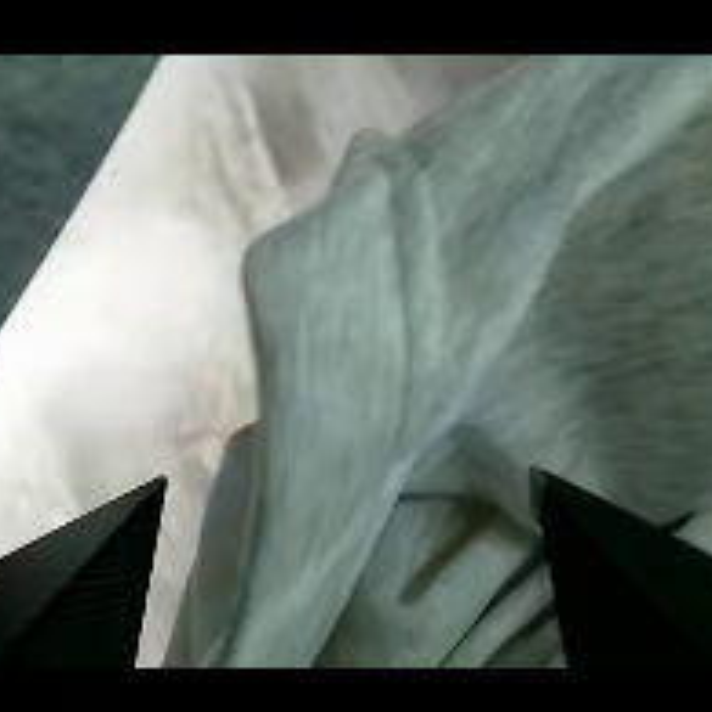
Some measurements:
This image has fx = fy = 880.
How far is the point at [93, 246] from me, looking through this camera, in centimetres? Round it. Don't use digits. Twenty-one centimetres.
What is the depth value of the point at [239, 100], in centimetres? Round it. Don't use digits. Twenty-two centimetres.
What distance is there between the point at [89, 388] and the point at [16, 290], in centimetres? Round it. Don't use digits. Three centimetres.
